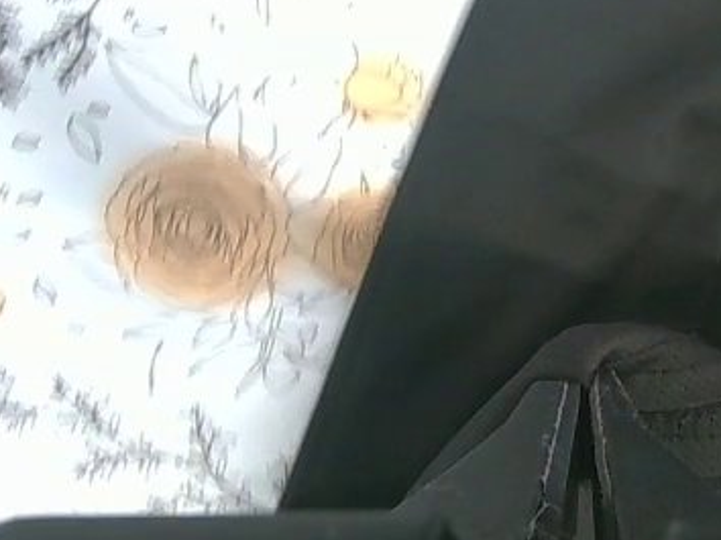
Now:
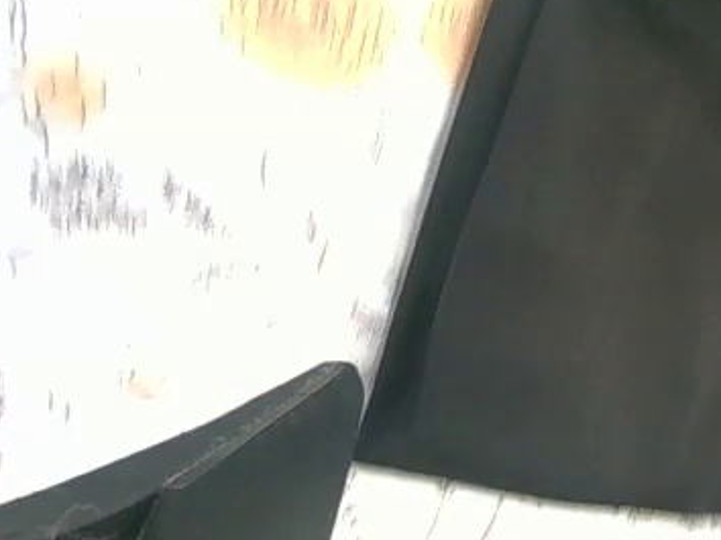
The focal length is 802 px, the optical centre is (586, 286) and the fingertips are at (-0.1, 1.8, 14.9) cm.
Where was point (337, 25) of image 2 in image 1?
[230, 242]
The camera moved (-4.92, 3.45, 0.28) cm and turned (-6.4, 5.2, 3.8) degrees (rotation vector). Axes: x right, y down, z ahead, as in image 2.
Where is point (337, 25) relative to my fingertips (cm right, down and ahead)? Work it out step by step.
In image 1: (230, 242)
Lens distortion: small
With the camera's turn undone = (230, 242) rotated by (6.4, -5.2, -3.8) degrees = (129, 175)
Shift in x = 129 - 337 = -208 px
Pixels from centre = 129 - 586 = -457 px
Depth = (focal length × move right - pixels from centre × move ahead) / shift = (802 × (-4.92) - (-457) × 0.28) / (-208) = (-3945.84 - (-127.96)) / (-208) = -3817.88 / (-208) = 18.4 cm
Right of the camera = (x - centre x) × depth / focal length = (337 - 586) × 18.4 / 802 = -5.7 cm
Down from the camera = (y - centre y) × depth / focal length = (25 - 286) × 18.4 / 802 = -6.0 cm
From the fingertips = (right, down, depth) - fingertips = (-5.7, -6.0, 18.4) - (-0.1, 1.8, 14.9) = (-5.6, -7.8, 3.5) cm
Would closing now pinch that exact spot? no
